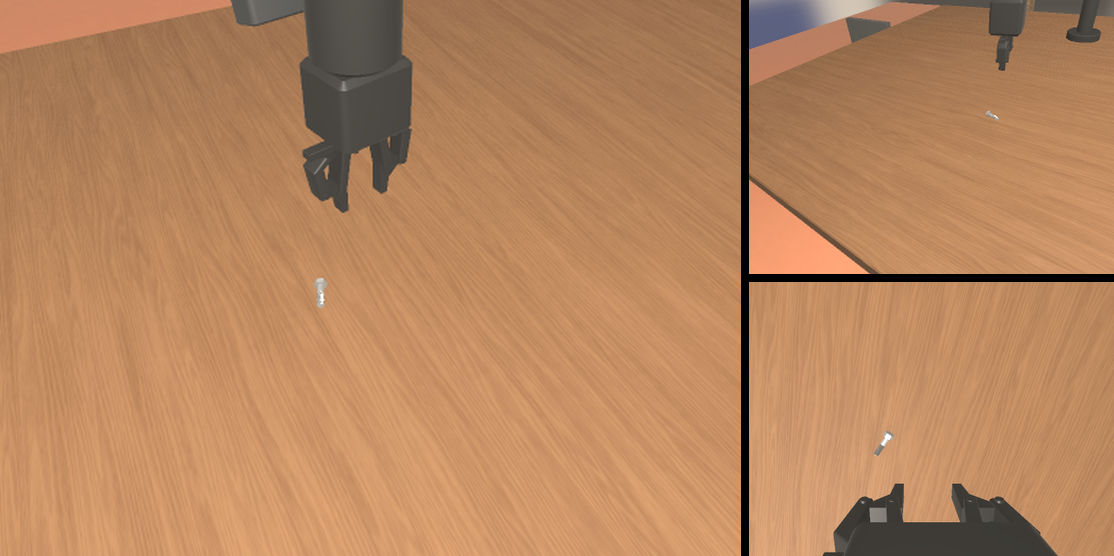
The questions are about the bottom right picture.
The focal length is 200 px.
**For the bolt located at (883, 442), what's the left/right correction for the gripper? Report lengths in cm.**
left 3.9 cm

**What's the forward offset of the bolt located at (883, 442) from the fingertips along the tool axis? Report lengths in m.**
0.080 m

